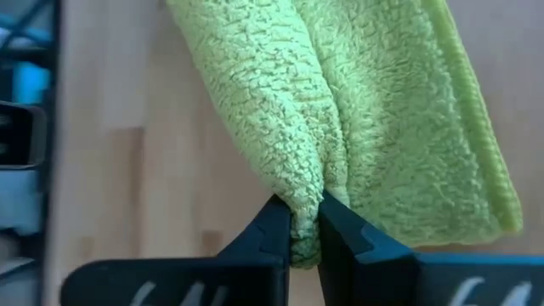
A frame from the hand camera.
Along the camera's viewing axis, the roll at (308,216) is 9 cm out.
Along the camera's viewing axis, pixel (87,228) is 16 cm out.
Along the camera's viewing axis, pixel (134,55) is 15 cm out.
Along the camera's viewing axis, pixel (318,128) is 10 cm out.
Along the camera's viewing axis, pixel (125,71) is 15 cm out.
Along the camera's viewing axis, pixel (150,126) is 14 cm out.
